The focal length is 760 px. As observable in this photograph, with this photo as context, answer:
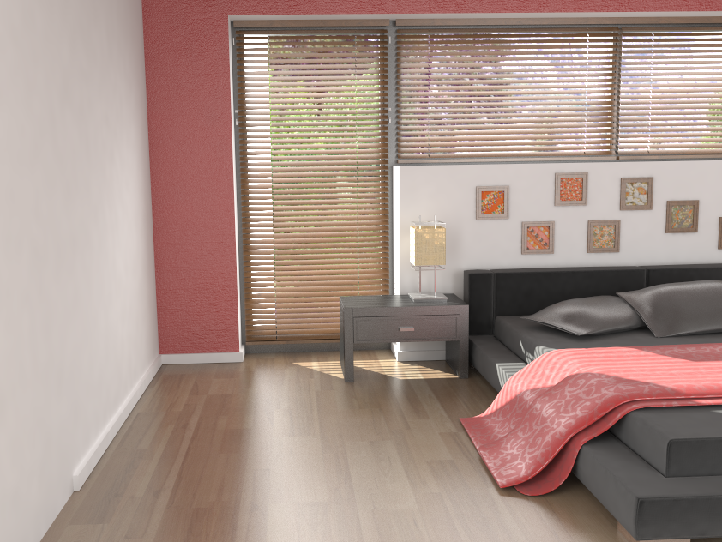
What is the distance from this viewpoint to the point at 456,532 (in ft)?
8.22

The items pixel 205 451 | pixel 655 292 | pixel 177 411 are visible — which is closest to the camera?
pixel 205 451

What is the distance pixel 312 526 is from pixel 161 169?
8.83ft

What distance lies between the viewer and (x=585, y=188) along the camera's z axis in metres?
4.69

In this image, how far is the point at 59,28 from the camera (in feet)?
9.16

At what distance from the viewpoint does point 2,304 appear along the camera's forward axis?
2.17 metres

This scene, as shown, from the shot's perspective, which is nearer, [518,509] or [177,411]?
[518,509]

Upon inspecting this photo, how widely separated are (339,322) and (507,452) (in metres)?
2.13

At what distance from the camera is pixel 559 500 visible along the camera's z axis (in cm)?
275

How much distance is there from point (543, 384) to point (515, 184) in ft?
5.51

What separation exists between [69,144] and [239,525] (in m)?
1.56

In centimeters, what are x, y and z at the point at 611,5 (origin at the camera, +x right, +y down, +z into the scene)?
(151, -161, 467)

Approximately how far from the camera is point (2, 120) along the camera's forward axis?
7.23ft

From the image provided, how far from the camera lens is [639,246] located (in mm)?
4784

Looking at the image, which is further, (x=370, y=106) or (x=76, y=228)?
(x=370, y=106)

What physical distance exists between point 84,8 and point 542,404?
98.7 inches

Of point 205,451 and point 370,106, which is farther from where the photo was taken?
point 370,106

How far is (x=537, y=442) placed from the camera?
2943mm

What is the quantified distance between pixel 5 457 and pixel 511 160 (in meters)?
3.60

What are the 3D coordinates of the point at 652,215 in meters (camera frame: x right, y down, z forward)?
(1.79, -0.34, 4.76)

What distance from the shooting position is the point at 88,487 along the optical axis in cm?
286

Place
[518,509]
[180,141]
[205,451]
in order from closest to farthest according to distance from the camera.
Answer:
[518,509] < [205,451] < [180,141]

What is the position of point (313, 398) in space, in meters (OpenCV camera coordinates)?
(-0.25, 0.67, 3.98)
